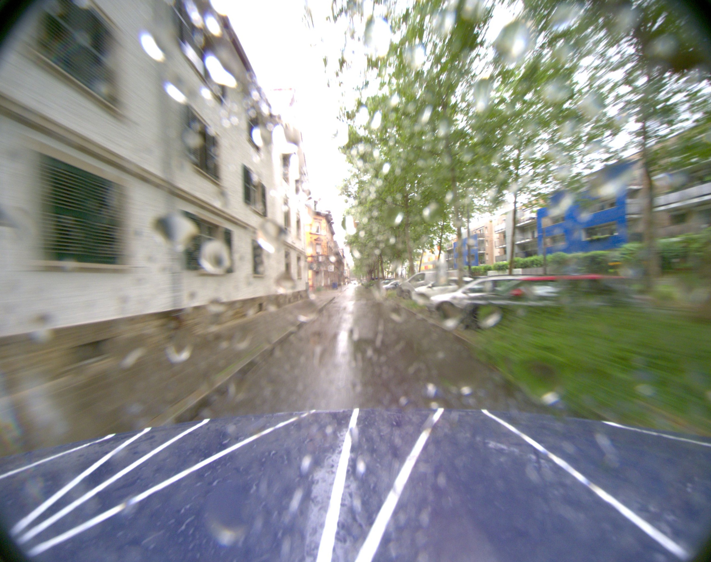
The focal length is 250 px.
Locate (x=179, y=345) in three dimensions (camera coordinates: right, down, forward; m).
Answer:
(-4.26, 1.47, 5.99)

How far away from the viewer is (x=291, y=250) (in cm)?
1617

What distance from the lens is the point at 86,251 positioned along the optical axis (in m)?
4.13

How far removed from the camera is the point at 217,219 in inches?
321

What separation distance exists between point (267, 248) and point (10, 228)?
9661 mm

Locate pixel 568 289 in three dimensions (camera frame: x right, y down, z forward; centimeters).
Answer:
(382, 10, 452)

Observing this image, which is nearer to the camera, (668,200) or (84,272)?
(84,272)

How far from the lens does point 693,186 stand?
19.0 m

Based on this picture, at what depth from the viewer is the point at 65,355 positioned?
12.3 feet

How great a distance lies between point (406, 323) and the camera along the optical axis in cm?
833

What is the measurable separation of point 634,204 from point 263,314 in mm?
34241

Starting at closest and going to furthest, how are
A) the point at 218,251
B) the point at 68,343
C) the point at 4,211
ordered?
the point at 4,211, the point at 68,343, the point at 218,251

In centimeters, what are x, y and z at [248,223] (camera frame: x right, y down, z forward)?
(-460, -257, 1059)

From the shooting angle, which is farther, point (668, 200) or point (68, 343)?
point (668, 200)

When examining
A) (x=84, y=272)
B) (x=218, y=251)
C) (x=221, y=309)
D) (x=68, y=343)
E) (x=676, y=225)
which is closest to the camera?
(x=68, y=343)

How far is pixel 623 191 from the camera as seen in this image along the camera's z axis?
23857 mm

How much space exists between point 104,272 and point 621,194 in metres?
36.9

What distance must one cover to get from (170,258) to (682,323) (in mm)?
8631

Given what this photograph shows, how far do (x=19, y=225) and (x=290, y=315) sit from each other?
8467 millimetres

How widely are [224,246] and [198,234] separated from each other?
3.35ft

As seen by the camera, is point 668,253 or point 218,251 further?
point 668,253

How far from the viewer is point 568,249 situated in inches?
1197

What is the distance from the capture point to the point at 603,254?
22601 mm
